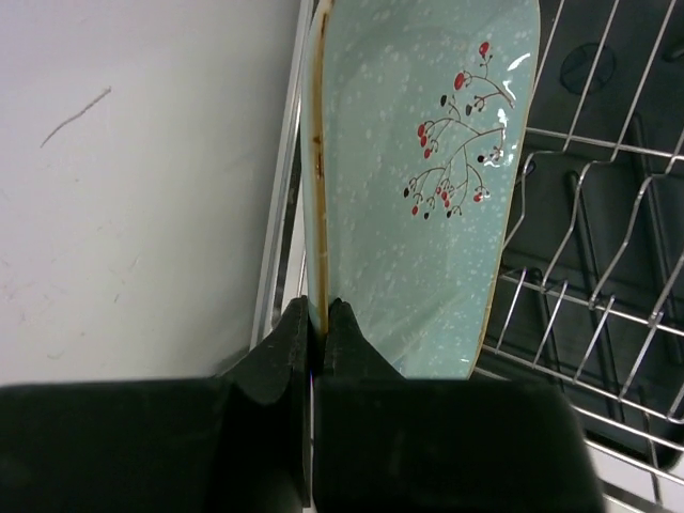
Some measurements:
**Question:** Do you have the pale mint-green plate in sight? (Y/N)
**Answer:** Y

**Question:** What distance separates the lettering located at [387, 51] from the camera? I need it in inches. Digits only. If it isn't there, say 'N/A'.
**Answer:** N/A

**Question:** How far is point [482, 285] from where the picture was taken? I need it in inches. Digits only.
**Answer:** 8.6

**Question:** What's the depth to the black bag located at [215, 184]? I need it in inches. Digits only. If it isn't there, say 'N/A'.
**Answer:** N/A

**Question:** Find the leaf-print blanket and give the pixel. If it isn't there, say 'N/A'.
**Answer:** N/A

